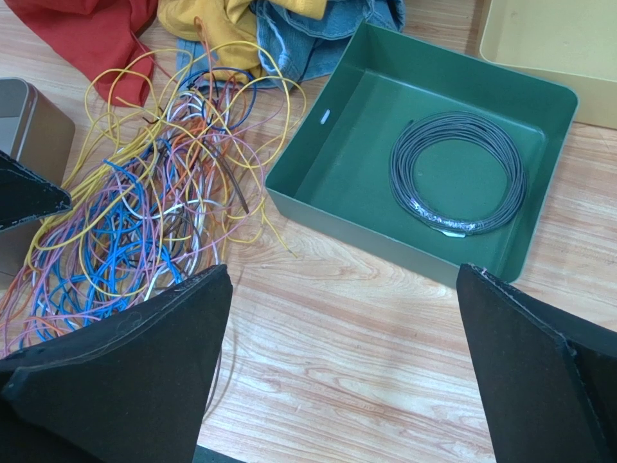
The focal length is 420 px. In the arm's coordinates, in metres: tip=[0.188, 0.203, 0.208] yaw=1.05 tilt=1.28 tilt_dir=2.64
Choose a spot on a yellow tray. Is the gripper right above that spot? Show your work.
Yellow tray: pixel (614, 47)
Where the gripper would land: (359, 348)
Offset right in the image ≈ 0.266 m
Offset up in the image ≈ 0.296 m
Image right, in the arm's axes = (cos(yaw), sin(yaw)) = (cos(1.05), sin(1.05)) = (0.498, 0.867)
Image up, in the arm's axes = (-sin(yaw), cos(yaw)) = (-0.867, 0.498)
Move = offset right × image right + offset up × image up = 0.266 × (0.498, 0.867) + 0.296 × (-0.867, 0.498) = (-0.124, 0.378) m
New position = tip + move = (0.188, 0.203) + (-0.124, 0.378) = (0.064, 0.581) m
Length of the move = √((-0.124)² + 0.378²) = 0.398 m
Lined up (within 0.02 m)? 0.398 ≥ 0.02, so no
